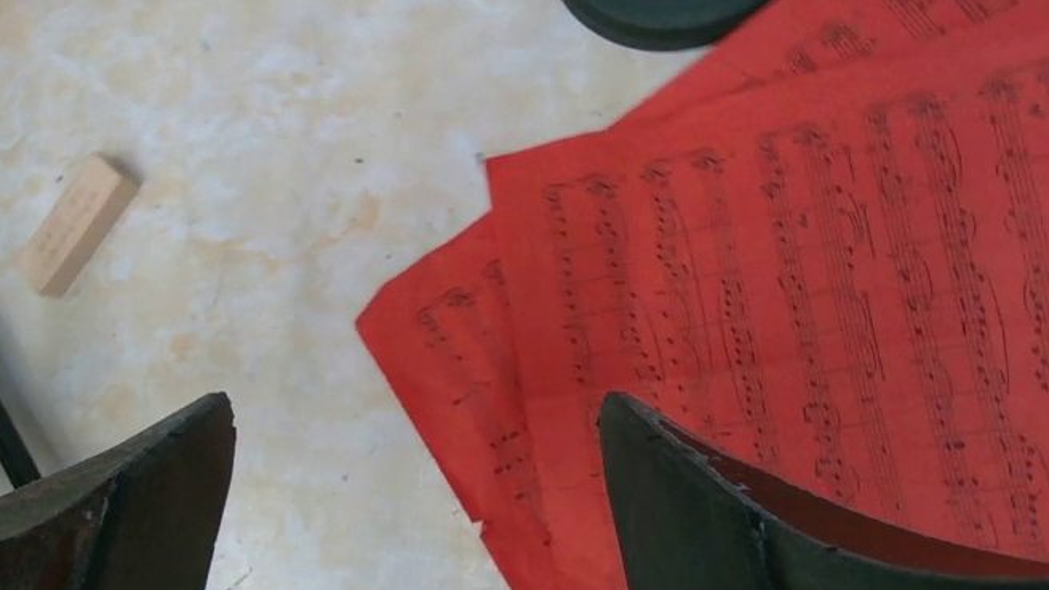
### Ignore everything else; how wide is the wooden block at <98, 194>?
About 2.8 cm

### Whats the length of the wooden block at <98, 194>
About 7.5 cm

### Work out how far the wooden block at <98, 194> is from the camera's viewpoint.
About 34.2 cm

